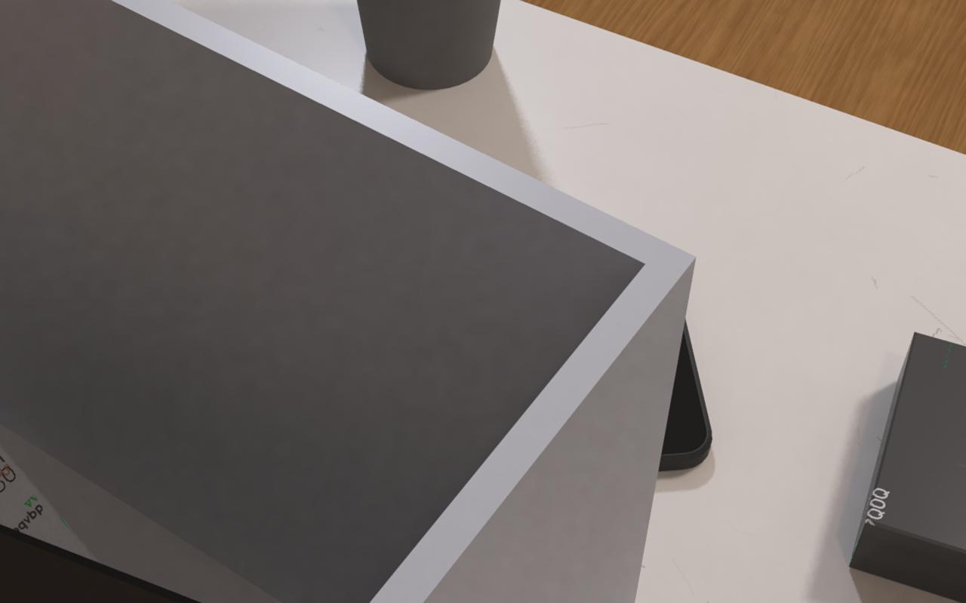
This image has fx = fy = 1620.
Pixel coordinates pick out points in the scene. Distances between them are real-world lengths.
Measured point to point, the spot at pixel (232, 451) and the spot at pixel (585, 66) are 10.6 inches apart.
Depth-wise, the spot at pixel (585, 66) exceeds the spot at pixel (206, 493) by 7.1 inches.
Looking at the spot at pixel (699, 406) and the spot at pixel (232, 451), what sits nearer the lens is the spot at pixel (232, 451).
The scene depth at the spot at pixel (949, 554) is 18.5 inches.
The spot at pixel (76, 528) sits 19.4 inches from the camera.
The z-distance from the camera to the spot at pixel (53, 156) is 14.8 inches.
